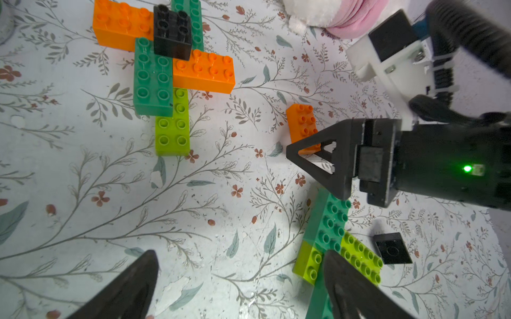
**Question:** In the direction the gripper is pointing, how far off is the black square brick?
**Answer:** Close to 135 mm.

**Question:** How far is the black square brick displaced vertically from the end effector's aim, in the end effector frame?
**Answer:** Roughly 111 mm up.

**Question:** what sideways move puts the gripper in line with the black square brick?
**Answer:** From here, 66 mm left.

